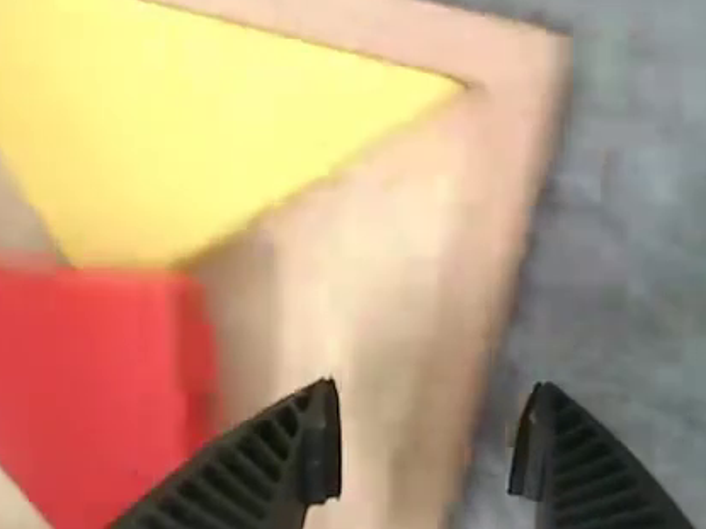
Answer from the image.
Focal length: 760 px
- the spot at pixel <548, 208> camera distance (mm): 125
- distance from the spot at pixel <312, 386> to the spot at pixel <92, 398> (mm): 35
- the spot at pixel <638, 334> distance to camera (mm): 125
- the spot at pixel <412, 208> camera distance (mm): 126
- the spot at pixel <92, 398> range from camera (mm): 122
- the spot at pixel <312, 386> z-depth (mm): 117
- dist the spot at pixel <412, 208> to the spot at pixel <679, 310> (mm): 47
